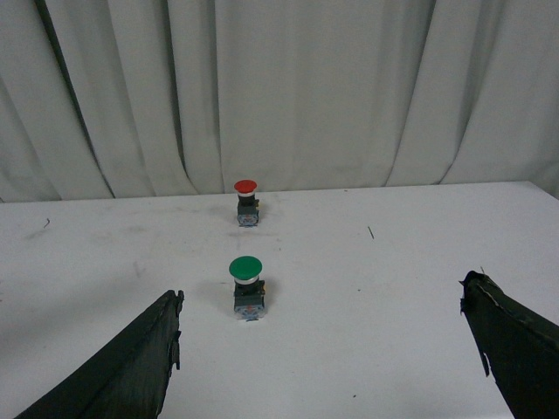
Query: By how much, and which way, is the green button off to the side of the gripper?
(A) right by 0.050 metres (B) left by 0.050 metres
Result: (B) left by 0.050 metres
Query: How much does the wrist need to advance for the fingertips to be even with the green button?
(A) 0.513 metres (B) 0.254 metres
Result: (B) 0.254 metres
